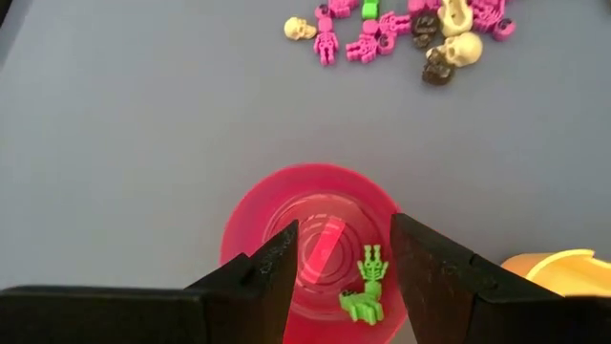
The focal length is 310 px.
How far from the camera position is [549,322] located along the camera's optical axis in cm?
4.3

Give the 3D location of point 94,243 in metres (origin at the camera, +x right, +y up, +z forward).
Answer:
(-0.183, -0.058, 0.261)

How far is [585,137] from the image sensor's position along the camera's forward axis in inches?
7.86

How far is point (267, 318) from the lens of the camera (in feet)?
0.213

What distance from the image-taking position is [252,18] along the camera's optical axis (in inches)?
10.06

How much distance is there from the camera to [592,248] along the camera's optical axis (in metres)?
0.192

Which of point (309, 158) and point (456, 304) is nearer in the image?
point (456, 304)

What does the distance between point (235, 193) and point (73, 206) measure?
0.152 m

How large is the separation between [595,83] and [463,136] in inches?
3.49

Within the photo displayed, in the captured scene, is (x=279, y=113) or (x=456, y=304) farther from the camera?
(x=279, y=113)

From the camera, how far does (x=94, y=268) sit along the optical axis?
258mm

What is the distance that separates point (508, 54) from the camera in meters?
0.214

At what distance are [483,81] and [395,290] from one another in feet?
0.509

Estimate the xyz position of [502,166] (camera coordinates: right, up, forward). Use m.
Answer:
(0.131, 0.006, 0.207)

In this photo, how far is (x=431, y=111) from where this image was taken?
220 millimetres

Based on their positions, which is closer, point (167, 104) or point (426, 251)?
point (426, 251)

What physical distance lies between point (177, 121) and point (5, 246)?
0.199 m
